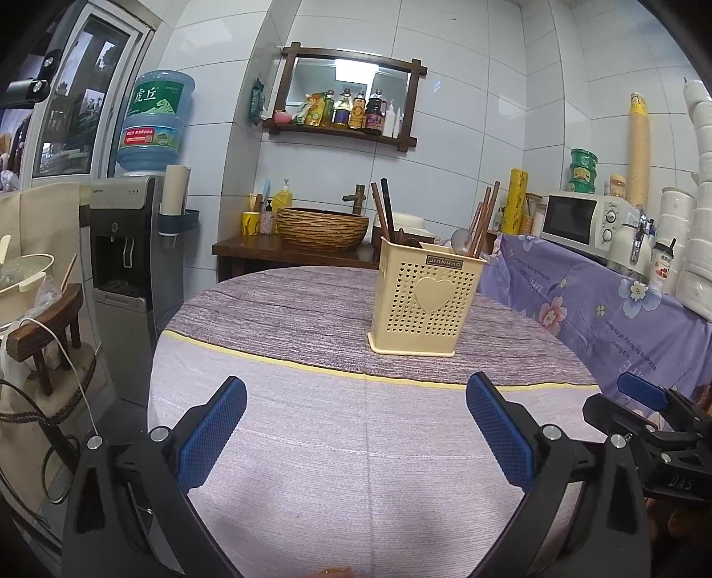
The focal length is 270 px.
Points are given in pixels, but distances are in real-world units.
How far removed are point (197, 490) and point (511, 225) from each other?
148.0 centimetres

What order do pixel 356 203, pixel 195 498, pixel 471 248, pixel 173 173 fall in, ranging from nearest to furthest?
pixel 195 498 < pixel 471 248 < pixel 173 173 < pixel 356 203

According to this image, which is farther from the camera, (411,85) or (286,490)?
(411,85)

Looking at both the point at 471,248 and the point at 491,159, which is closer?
the point at 471,248

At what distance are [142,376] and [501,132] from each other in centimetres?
217.0

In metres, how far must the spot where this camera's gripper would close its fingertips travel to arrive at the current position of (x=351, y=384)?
0.186

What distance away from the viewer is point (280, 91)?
106.5 centimetres

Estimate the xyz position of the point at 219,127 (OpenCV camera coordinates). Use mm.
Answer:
(-525, -655, 799)

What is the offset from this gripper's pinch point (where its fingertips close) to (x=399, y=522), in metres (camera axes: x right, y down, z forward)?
(0.031, 0.128, 0.016)

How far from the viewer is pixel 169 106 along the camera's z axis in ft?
1.924

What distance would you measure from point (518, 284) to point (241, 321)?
3.658ft

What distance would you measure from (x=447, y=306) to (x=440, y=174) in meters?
1.198

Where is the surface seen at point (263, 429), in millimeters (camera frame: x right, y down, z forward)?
(-84, 119, 217)

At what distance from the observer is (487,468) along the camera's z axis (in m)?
0.196

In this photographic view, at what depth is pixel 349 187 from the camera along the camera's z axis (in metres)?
1.300

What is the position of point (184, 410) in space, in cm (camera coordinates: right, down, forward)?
(-16.6, 10.8, 20.9)

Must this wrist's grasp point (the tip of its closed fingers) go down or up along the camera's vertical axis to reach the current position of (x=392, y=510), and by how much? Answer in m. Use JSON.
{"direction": "down", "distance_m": 0.123}

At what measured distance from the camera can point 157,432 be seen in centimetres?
6.0

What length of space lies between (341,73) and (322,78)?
0.344 feet

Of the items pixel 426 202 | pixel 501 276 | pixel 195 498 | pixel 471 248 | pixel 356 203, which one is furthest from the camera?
pixel 426 202

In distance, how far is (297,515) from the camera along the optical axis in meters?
0.143

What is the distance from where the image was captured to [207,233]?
0.938m

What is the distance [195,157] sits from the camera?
82.6 cm

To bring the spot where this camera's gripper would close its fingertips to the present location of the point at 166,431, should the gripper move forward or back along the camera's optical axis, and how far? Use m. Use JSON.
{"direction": "back", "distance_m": 0.069}

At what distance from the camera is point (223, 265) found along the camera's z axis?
1.004 m

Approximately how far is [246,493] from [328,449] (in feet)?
0.271

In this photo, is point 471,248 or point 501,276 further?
point 501,276
